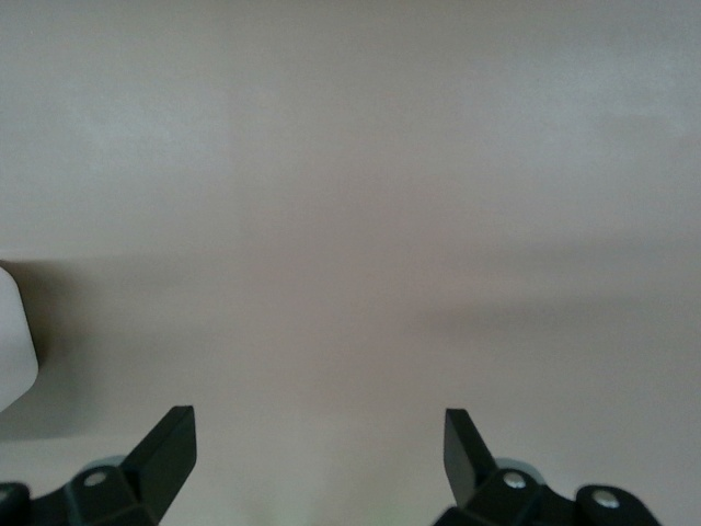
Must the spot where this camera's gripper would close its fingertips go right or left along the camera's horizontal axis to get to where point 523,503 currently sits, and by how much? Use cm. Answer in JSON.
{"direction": "right", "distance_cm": 5.0}

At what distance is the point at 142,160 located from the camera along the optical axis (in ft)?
1.770

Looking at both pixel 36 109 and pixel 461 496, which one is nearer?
pixel 461 496

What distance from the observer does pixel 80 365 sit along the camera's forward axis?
0.604 metres

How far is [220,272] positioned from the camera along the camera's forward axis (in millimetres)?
572

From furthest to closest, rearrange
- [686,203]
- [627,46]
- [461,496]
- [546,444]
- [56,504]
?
[546,444] > [686,203] > [627,46] > [461,496] > [56,504]

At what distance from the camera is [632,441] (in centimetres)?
62.9

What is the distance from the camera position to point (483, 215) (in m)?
0.555

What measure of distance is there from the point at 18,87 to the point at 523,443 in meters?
0.835

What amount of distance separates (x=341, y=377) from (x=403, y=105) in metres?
0.376

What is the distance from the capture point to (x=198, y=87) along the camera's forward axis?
520 mm

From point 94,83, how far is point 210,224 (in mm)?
219

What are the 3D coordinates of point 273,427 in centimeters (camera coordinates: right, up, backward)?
(-11.8, -24.2, -62.6)

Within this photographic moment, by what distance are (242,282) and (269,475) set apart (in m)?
0.307

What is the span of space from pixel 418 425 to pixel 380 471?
0.318 feet

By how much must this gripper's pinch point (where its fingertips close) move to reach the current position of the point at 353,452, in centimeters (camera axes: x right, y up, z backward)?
(1.1, -22.2, -47.1)

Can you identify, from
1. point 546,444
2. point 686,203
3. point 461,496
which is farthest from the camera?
point 546,444

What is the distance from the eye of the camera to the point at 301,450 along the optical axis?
0.634 meters

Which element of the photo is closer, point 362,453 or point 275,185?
point 275,185

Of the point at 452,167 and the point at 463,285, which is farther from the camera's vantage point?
the point at 463,285

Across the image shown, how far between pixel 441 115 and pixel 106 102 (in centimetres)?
41.9

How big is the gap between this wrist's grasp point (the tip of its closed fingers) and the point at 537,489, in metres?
0.084

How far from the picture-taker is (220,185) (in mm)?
546

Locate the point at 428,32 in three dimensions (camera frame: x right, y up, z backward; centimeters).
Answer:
(9.1, 27.9, -50.6)

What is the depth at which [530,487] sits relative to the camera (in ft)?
0.331

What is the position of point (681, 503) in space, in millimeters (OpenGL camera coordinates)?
(509, -370, -653)

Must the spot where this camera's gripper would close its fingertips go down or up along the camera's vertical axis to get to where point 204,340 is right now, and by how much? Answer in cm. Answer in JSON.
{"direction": "down", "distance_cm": 4.6}
